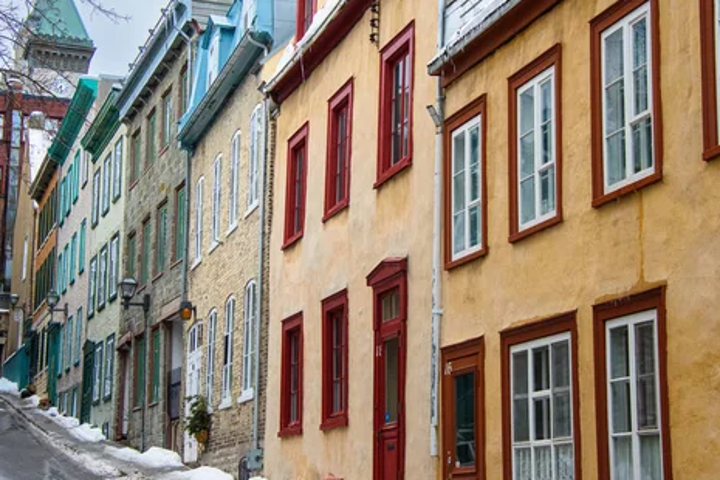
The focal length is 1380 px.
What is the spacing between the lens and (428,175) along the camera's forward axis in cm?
1498

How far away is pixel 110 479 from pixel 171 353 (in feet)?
25.0

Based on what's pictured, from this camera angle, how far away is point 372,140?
1709 centimetres

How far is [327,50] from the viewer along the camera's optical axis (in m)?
19.3

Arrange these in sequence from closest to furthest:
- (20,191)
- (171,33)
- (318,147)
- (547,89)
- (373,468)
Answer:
(547,89) < (373,468) < (318,147) < (171,33) < (20,191)

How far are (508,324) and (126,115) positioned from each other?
23.3m

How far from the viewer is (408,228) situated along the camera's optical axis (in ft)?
51.0

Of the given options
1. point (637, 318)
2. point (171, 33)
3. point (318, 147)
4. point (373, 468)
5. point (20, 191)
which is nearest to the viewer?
point (637, 318)

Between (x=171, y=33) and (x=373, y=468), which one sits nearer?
(x=373, y=468)

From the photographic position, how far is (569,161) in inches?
467

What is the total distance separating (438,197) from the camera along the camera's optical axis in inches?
571

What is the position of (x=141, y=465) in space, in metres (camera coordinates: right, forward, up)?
(-3.82, 24.17, -3.94)

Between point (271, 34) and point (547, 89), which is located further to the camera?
point (271, 34)

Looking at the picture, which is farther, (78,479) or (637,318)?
(78,479)

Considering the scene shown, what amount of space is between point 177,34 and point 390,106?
13057mm

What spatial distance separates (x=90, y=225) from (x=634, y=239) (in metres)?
31.6

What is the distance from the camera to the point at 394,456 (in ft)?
50.6

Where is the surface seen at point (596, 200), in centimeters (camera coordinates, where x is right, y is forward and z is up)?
(194, 1123, 32)

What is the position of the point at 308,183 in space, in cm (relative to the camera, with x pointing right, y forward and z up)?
(-73, 1970, 81)

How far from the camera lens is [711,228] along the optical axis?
31.4ft

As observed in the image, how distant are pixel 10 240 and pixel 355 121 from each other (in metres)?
52.6

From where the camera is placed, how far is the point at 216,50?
25.7 meters

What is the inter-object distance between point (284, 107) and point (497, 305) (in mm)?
9106
